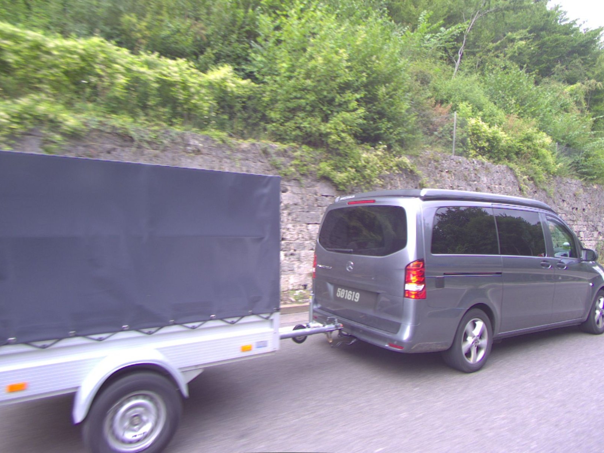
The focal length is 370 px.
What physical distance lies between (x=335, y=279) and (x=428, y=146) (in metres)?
10.4

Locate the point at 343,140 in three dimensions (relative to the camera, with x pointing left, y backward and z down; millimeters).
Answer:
(-1059, -9561, -2102)

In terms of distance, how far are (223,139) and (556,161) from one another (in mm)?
14949

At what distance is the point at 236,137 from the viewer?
8362mm

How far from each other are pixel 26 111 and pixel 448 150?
12.1m

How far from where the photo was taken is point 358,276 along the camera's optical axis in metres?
3.20

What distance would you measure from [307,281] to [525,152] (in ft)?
51.4

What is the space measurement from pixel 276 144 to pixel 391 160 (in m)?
3.60

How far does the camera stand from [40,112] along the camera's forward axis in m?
5.99

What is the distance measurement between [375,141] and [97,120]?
22.6 feet

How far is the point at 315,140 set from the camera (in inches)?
367

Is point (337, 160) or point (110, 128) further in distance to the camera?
point (337, 160)

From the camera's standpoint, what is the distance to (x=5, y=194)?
2.05m

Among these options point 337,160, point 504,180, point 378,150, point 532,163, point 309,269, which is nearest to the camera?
point 309,269

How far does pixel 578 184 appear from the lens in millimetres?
17569

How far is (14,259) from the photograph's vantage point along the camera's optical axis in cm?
206

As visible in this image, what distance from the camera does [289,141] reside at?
874cm

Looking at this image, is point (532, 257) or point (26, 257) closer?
point (26, 257)

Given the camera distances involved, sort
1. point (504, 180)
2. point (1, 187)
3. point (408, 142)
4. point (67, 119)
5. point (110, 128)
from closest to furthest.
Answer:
1. point (1, 187)
2. point (67, 119)
3. point (110, 128)
4. point (408, 142)
5. point (504, 180)

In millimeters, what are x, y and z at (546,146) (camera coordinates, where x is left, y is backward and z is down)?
(-10957, -17013, -3443)

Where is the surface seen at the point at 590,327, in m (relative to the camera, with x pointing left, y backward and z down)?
(-4.50, -5.92, 1.52)

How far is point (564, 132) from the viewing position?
17.9m

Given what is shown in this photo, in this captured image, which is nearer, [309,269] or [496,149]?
[309,269]
